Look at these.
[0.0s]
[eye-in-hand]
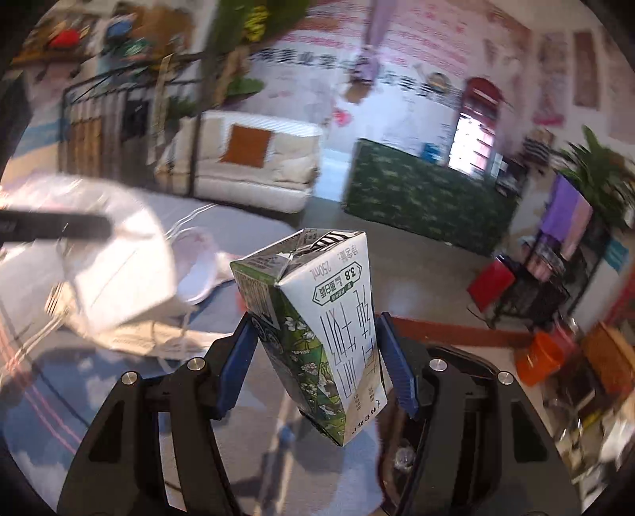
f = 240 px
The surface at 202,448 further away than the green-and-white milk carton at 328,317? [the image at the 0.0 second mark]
No.
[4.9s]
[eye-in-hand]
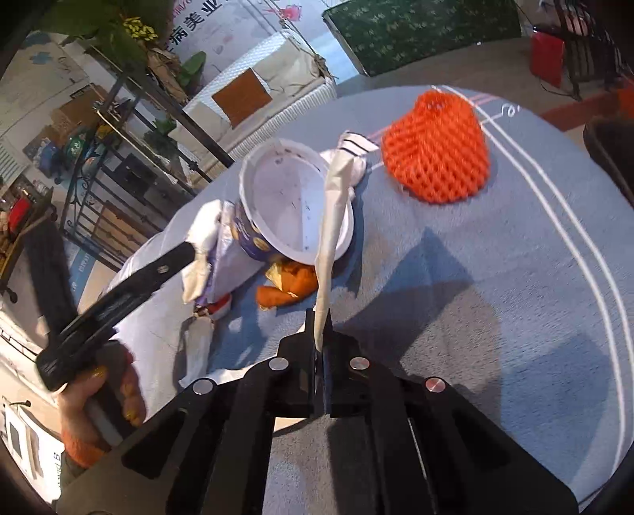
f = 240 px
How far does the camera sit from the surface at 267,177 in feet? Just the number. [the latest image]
0.5
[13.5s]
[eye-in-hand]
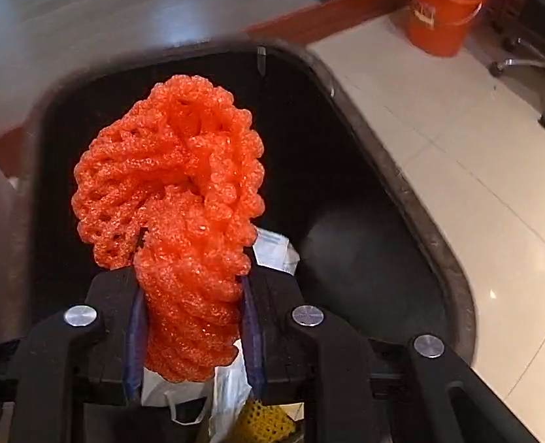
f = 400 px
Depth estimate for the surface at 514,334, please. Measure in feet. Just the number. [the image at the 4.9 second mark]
0.3
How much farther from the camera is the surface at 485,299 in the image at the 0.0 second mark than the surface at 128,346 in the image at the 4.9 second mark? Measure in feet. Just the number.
3.2
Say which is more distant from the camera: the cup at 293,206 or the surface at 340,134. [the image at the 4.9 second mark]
surface at 340,134
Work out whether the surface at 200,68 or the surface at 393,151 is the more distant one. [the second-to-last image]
surface at 200,68
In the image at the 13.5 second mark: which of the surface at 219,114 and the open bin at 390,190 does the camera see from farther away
open bin at 390,190
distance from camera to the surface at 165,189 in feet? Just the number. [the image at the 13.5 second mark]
0.4
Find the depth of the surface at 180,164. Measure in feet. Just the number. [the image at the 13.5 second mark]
0.4
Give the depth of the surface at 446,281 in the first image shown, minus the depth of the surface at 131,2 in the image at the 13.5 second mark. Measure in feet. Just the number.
1.2
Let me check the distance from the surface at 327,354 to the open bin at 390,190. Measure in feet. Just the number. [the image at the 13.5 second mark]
0.5
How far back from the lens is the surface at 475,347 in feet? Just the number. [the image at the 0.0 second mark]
3.9
